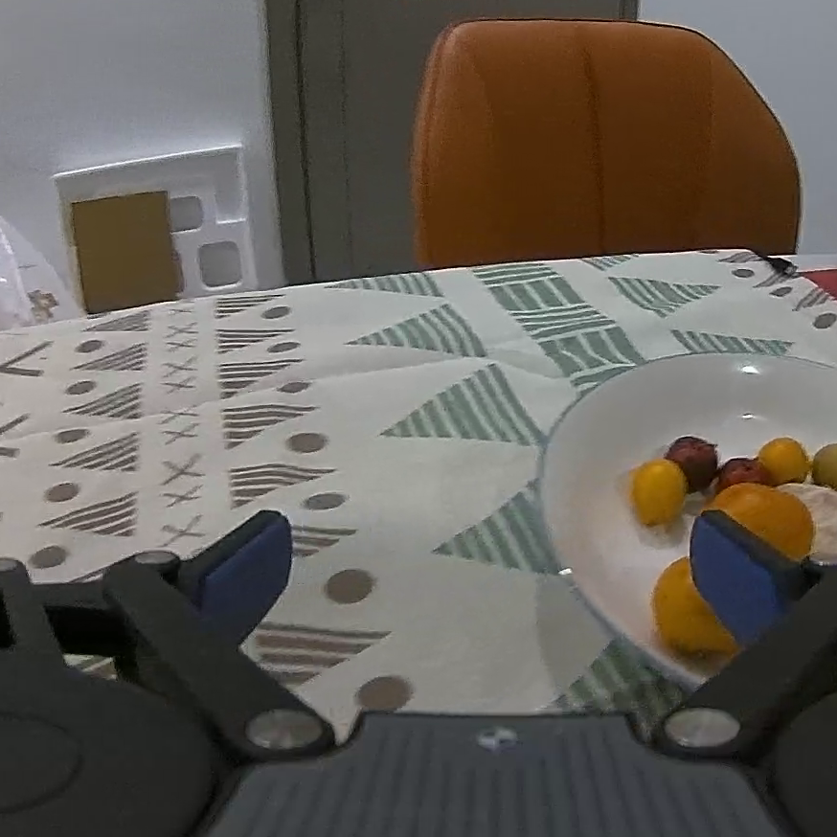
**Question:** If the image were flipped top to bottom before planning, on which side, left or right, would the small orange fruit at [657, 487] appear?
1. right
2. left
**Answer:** 1

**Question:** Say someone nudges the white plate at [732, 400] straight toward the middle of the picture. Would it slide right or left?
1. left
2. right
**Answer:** 1

